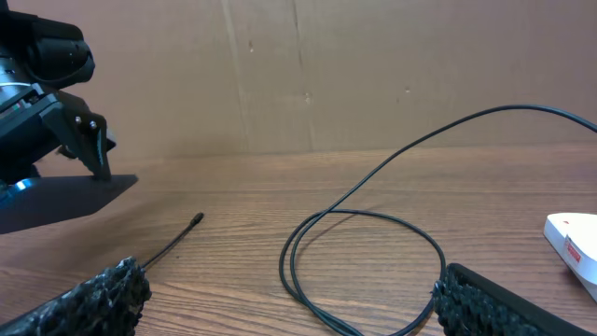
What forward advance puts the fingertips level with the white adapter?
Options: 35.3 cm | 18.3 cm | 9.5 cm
18.3 cm
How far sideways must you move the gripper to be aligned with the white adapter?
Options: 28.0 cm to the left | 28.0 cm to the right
28.0 cm to the right
